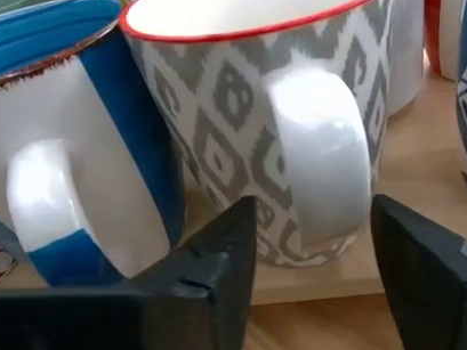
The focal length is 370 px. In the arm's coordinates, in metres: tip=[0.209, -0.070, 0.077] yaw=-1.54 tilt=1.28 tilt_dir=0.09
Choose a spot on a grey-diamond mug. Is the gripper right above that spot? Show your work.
Grey-diamond mug: pixel (265, 90)
Spot straight below the gripper: (318, 211)
Gap right in the image ≈ -0.007 m
Gap up in the image ≈ 0.005 m
Image right, in the arm's axes = (cos(yaw), sin(yaw)) = (cos(-1.54), sin(-1.54)) = (0.031, -1.000)
Image up, in the arm's axes = (-sin(yaw), cos(yaw)) = (1.000, 0.031)
Move = gap right × image right + gap up × image up = -0.007 × (0.031, -1.000) + 0.005 × (1.000, 0.031) = (0.005, 0.007) m
Goal = tip + move = (0.209, -0.070) + (0.005, 0.007) = (0.214, -0.063) m
Length of the move = √(0.005² + 0.007²) = 0.009 m
Lined up (within 0.02 m)? 0.009 < 0.02, so yes
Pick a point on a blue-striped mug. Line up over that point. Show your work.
Blue-striped mug: pixel (35, 147)
Spot straight below the gripper: (318, 211)
Gap right in the image ≈ -0.072 m
Gap up in the image ≈ 0.003 m
Image right, in the arm's axes = (cos(yaw), sin(yaw)) = (cos(-1.54), sin(-1.54)) = (0.031, -1.000)
Image up, in the arm's axes = (-sin(yaw), cos(yaw)) = (1.000, 0.031)
Move = gap right × image right + gap up × image up = -0.072 × (0.031, -1.000) + 0.003 × (1.000, 0.031) = (0.001, 0.072) m
Goal = tip + move = (0.209, -0.070) + (0.001, 0.072) = (0.210, 0.002) m
Length of the move = √(0.001² + 0.072²) = 0.072 m
Lined up to begin with (within 0.02 m)? 0.072 ≥ 0.02, so no
